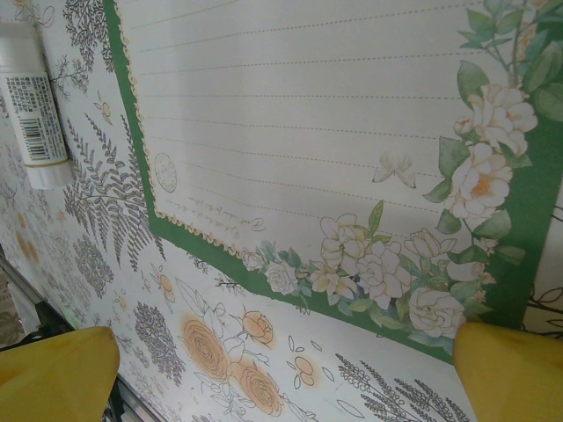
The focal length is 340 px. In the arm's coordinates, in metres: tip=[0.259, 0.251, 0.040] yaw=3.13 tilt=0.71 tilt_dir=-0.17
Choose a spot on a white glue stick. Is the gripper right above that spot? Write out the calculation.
White glue stick: pixel (24, 79)
Where the gripper would land: (343, 295)
Offset right in the image ≈ -0.205 m
Offset up in the image ≈ 0.074 m
Image right, in the arm's axes = (cos(yaw), sin(yaw)) = (cos(3.13), sin(3.13)) = (-1.000, 0.012)
Image up, in the arm's axes = (-sin(yaw), cos(yaw)) = (-0.012, -1.000)
Move = offset right × image right + offset up × image up = -0.205 × (-1.000, 0.012) + 0.074 × (-0.012, -1.000) = (0.204, -0.076) m
New position = tip + move = (0.259, 0.251) + (0.204, -0.076) = (0.463, 0.175) m
Length of the move = √(0.204² + (-0.076)²) = 0.218 m
Lined up (within 0.02 m)? 0.218 ≥ 0.02, so no
